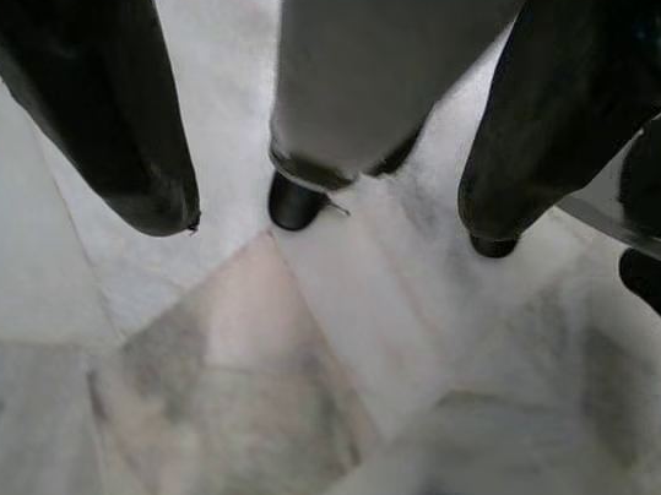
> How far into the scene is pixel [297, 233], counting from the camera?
23.7 inches
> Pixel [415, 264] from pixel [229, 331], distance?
9.4 inches
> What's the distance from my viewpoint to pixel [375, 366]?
23.6 inches
